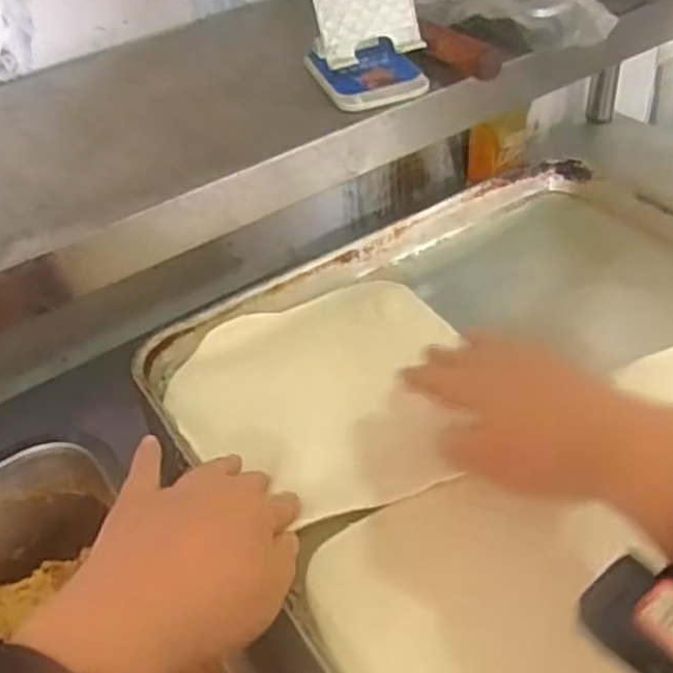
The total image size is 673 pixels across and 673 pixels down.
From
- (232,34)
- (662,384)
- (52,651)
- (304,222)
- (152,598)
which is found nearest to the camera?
(52,651)

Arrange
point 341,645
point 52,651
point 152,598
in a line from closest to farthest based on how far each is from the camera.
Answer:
point 52,651 < point 152,598 < point 341,645

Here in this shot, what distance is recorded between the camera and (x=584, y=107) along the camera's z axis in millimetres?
1131

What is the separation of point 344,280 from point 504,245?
14.1 cm

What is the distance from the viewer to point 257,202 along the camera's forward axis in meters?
0.533

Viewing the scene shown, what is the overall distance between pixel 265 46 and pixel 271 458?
1.254 feet

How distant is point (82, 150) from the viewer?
557mm

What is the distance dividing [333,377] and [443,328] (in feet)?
0.266

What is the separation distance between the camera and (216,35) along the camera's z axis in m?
0.717

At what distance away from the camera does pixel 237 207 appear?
1.727ft

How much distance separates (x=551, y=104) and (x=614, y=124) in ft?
0.333

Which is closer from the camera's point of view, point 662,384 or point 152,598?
point 152,598

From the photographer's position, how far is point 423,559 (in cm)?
40.7

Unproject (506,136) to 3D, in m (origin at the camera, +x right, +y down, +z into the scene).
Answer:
(0.188, -0.221, 0.862)

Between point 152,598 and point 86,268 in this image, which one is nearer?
point 152,598

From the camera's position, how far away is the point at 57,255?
475 mm

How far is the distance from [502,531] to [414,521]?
0.046m

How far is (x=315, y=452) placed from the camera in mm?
468

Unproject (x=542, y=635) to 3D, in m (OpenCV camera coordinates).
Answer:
(0.096, 0.140, 0.371)

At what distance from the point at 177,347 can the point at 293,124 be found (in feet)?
0.585

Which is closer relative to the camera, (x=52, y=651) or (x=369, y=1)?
(x=52, y=651)

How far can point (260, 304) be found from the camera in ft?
1.823

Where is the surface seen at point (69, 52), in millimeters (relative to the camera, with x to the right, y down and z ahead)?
(-238, -254, 701)
